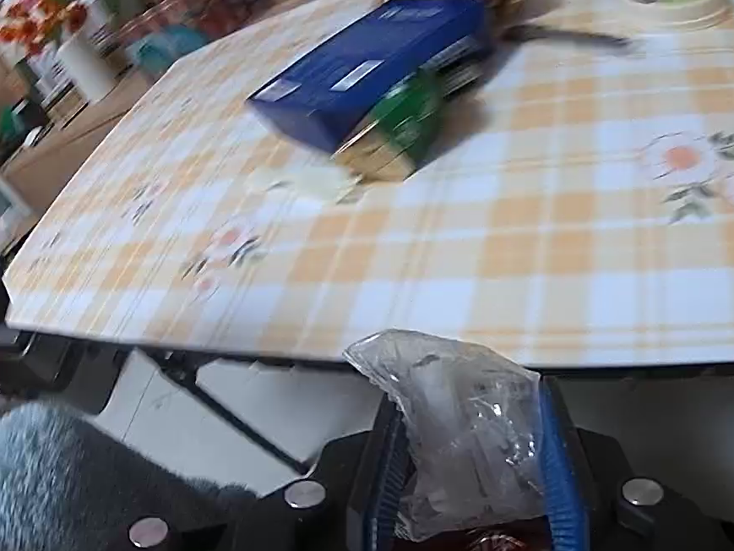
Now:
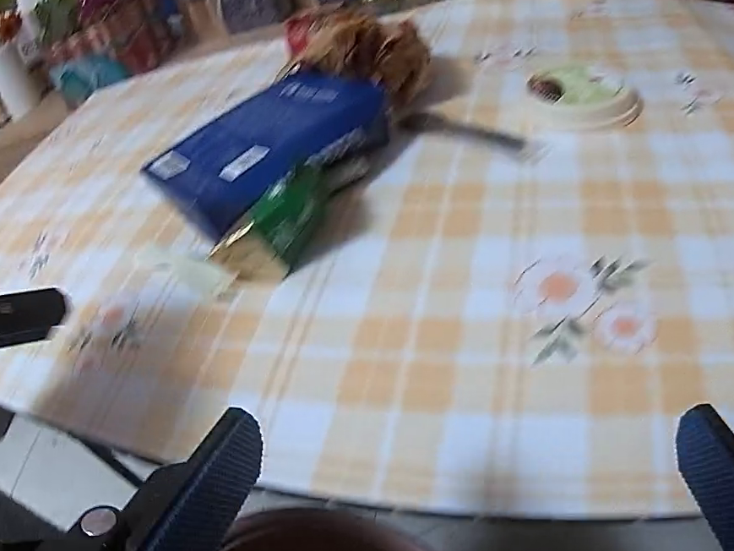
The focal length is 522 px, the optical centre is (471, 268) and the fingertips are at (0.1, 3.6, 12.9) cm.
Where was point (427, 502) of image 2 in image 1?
[580, 358]
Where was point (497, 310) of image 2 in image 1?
[626, 181]
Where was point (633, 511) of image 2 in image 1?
out of view
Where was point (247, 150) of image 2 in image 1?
[359, 65]
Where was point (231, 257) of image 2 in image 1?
[354, 158]
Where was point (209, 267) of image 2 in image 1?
[332, 171]
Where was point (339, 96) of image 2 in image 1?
[443, 11]
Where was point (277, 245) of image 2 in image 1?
[402, 140]
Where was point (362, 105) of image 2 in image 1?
[468, 15]
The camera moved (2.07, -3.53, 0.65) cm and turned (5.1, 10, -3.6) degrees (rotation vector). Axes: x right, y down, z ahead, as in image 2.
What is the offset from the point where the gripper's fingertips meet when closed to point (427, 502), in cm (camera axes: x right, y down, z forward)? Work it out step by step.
Same point in image 1: (580, 358)
Lens distortion: too large to triangulate
Estimated depth ≈ 17.7 cm
Right of the camera ≈ -1.6 cm
Down from the camera ≈ 8.6 cm
From the fingertips = (right, down, depth) - fingertips = (-1.6, 8.6, 17.7) - (0.1, 3.6, 12.9) = (-1.7, 5.0, 4.8) cm
Between the fingers? no
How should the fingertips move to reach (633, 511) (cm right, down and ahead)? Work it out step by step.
Same point in image 1: out of view, so can't triangulate
Estimated depth ≈ 16.3 cm
Right of the camera ≈ 5.7 cm
Down from the camera ≈ 8.6 cm
From the fingertips = (right, down, depth) - fingertips = (5.7, 8.6, 16.3) - (0.1, 3.6, 12.9) = (5.6, 5.0, 3.4) cm
Between the fingers? no
